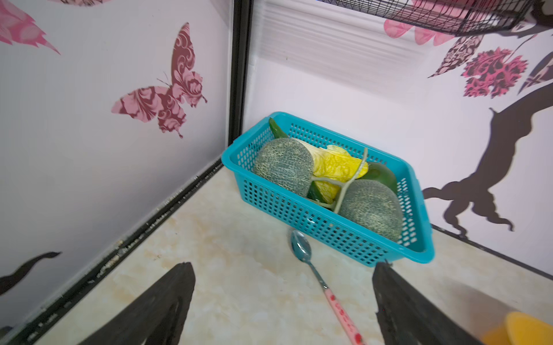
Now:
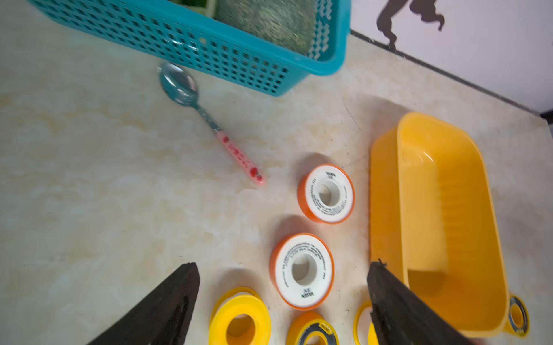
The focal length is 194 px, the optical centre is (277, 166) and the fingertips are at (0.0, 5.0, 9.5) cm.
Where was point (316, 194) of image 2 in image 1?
out of view
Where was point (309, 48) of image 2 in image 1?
[399, 236]
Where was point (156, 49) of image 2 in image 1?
[293, 222]
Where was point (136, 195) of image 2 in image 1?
[263, 332]
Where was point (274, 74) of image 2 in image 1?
[374, 252]
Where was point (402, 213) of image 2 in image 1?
out of view
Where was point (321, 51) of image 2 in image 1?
[410, 241]
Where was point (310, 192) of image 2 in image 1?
out of view
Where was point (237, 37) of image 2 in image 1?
[356, 228]
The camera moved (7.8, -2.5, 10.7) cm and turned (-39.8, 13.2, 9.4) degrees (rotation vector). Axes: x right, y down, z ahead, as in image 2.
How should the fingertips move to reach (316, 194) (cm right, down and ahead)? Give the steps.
Match in image 1: out of view, so can't triangulate
Depth by eye ≈ 23.5 cm
Right of the camera ≈ 4.7 cm
Down from the camera ≈ 3.2 cm
Offset = (right, down, depth) - fingertips = (4.7, 3.2, 23.5) - (0.0, 5.0, 9.5) = (4.7, -1.8, 14.0) cm
Between the fingers? no
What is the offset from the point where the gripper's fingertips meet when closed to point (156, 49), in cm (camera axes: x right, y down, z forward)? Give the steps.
Match in image 1: (293, 222)
Lens distortion: small
Without the rotation = (293, 222) rotated by (39.8, -13.2, -9.4) degrees = (243, 81)
Disparity in x = 243 - 156 = 87 px
Pixels from centre = 243 - 277 = -34 px
Depth = (focal length * move right - pixels from centre * move ahead) / disparity = (194 * 7.8 - (-34) * 10.7) / 87 = (1513.2 - (-363.8)) / 87 = 1877 / 87 = 21.6 cm
Right of the camera ≈ -13.6 cm
Down from the camera ≈ -12.4 cm
Offset = (right, down, depth) - fingertips = (-13.6, -12.4, 21.6) - (0.0, 5.0, 9.5) = (-13.6, -17.4, 12.1) cm
Between the fingers? no
